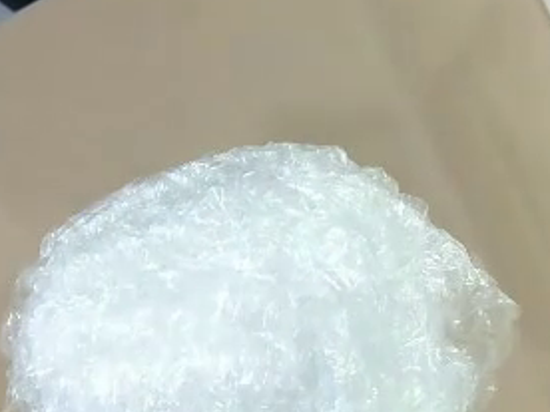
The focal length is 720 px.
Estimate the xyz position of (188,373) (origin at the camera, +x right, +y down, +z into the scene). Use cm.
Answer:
(-1.3, 2.5, 10.4)

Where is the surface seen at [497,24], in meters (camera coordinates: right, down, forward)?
(0.169, -0.139, 0.523)

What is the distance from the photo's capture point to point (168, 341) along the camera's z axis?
106 millimetres

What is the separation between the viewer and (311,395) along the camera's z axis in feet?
0.34

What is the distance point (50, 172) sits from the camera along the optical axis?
20.43 inches

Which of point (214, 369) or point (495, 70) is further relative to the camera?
point (495, 70)

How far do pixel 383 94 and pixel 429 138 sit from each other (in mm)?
46

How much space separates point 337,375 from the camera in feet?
0.35

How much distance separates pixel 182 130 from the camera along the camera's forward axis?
20.47 inches

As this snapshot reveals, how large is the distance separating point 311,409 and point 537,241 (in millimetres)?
449

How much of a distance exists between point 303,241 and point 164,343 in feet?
0.09

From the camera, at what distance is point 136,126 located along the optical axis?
0.52 metres

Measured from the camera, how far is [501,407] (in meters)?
0.50

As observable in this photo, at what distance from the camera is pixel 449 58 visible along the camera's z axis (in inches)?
20.54

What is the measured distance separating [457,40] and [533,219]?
0.14 metres

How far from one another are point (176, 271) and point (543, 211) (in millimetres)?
456

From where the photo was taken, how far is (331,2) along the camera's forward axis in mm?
526

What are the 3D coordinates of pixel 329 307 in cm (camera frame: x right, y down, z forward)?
(0.8, 1.5, 10.9)

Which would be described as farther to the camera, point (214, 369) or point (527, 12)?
point (527, 12)

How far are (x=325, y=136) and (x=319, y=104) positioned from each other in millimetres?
24
